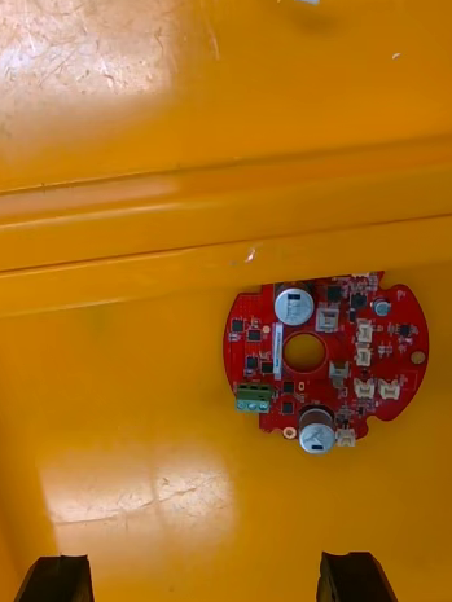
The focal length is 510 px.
Guess how far the yellow bin seen at column 170, row 512 is from the lens.
Answer:
26.8 cm
Guess how far the surface at column 332, row 82 is from the lens.
Answer:
20.8 cm
Guess how far the surface at column 244, row 449 is from the lens.
Answer:
25.8 cm
Guess how far the surface at column 23, row 207 is from the lens.
Answer:
18.0 cm
Guess how far the surface at column 185, row 242 is from the lens.
Answer:
15.9 cm
Guess how far the surface at column 267, row 145 is from the lens.
Answer:
21.3 cm
I'd like the distance from the camera to the surface at column 254, row 480.
Answer:
26.3 cm
